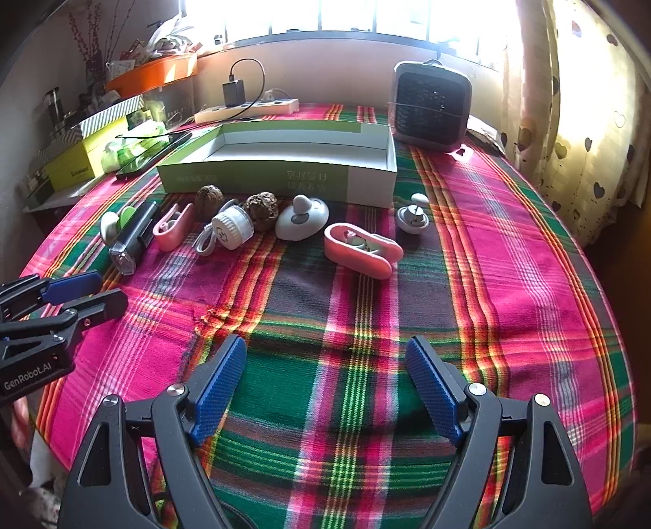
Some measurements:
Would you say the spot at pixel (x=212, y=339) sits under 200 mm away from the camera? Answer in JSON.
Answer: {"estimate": true}
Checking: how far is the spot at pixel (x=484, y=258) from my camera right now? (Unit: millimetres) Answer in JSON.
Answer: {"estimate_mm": 164}
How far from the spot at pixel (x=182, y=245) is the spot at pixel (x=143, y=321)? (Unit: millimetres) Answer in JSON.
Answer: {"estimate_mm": 70}
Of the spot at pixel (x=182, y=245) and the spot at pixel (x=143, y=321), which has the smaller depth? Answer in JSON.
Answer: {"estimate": "spot at pixel (x=143, y=321)"}
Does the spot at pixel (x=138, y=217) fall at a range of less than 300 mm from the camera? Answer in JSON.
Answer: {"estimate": true}
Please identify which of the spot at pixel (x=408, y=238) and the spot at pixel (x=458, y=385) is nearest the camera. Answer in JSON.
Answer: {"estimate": "spot at pixel (x=458, y=385)"}
